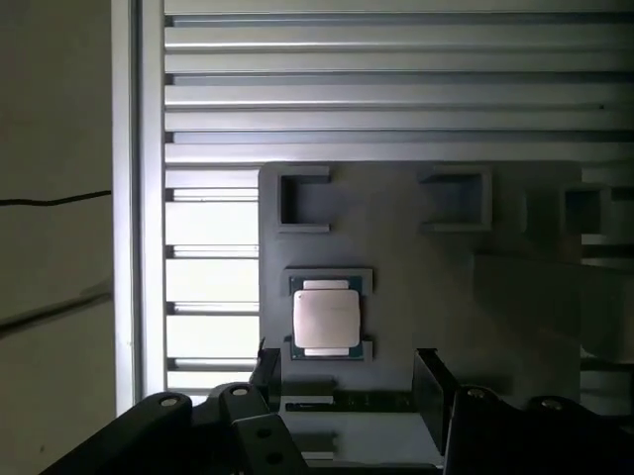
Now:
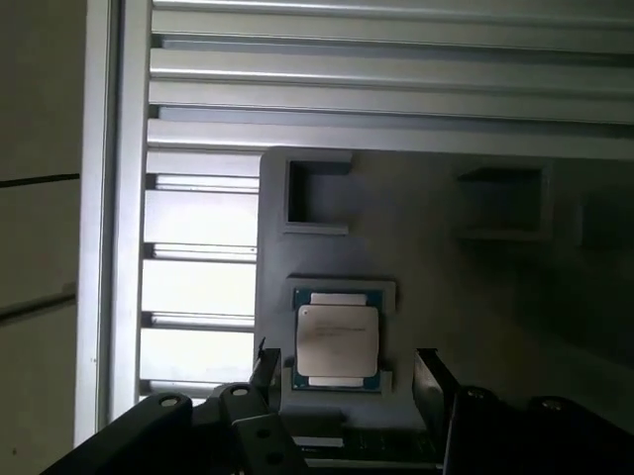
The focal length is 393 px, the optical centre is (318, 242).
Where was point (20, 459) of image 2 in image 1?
[47, 457]
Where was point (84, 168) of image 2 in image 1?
[115, 188]
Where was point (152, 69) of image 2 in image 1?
[166, 102]
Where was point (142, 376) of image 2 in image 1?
[169, 355]
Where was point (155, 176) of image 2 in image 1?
[172, 190]
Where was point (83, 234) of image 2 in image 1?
[116, 240]
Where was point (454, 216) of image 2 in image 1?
[419, 213]
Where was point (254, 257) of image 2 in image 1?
[256, 254]
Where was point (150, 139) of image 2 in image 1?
[167, 160]
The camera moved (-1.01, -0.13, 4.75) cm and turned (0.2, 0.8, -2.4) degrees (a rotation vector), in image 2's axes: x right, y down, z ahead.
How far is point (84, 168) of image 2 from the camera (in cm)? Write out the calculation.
In image 1: (115, 188)
Lens distortion: small
With the camera's turn undone = (115, 188) rotated by (-0.2, -0.8, 2.4) degrees = (111, 180)
Disparity in x = 111 - 84 = 27 px
Pixels from centre = 111 - 318 = -207 px
Depth = (focal length · move right - pixels from centre · move ahead) / disparity = (393 · (-1.01) - (-207) · 4.75) / 27 = (-396.93 - (-983.25)) / 27 = 586.32 / 27 = 21.7 cm
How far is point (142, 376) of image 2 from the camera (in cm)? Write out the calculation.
In image 1: (169, 355)
Lens distortion: small
With the camera's turn undone = (169, 355) rotated by (-0.2, -0.8, 2.4) degrees = (158, 351)
Disparity in y = 351 - 376 = -25 px
Pixels from centre = 351 - 242 = 109 px
Depth = (focal length · move down - pixels from centre · move ahead) / disparity = (393 · (-0.13) - 109 · 4.75) / (-25) = (-51.09 - 517.75) / (-25) = -568.84 / (-25) = 22.8 cm
